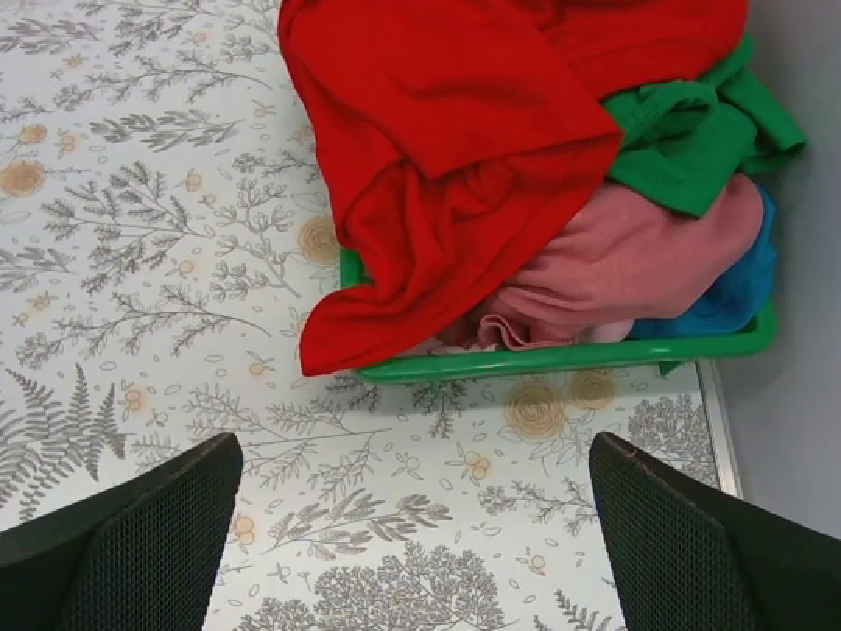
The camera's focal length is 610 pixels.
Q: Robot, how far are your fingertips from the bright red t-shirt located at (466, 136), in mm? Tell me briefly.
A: 204mm in a straight line.
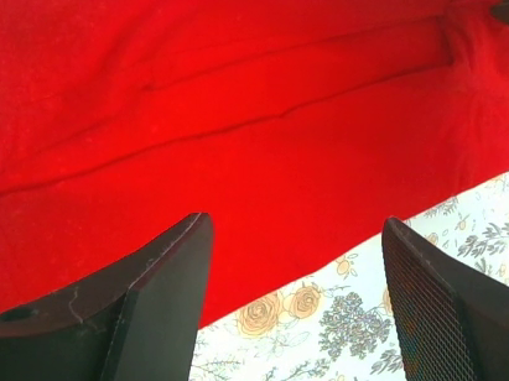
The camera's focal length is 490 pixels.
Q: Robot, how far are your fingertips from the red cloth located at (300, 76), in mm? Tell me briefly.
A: 206mm in a straight line.
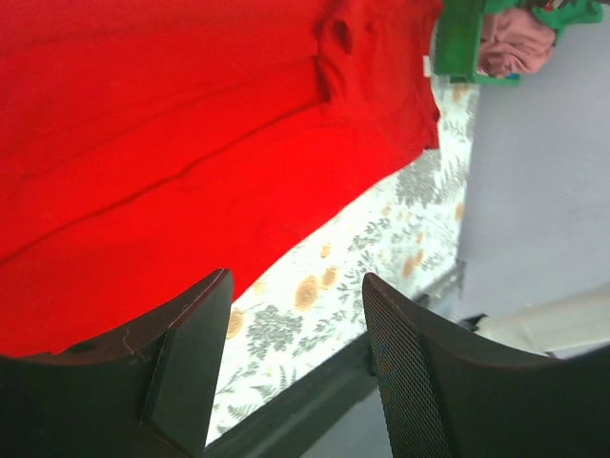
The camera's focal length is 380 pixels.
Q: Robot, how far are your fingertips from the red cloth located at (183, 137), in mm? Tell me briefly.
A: 164mm in a straight line.
